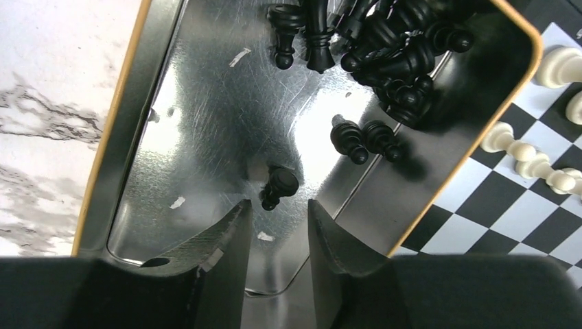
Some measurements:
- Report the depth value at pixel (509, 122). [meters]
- 0.145 m
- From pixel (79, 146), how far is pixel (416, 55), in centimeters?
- 15.7 cm
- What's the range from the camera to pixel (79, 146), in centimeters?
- 13.8 cm
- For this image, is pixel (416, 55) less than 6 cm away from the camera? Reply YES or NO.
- NO
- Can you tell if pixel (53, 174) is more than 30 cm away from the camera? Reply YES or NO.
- NO
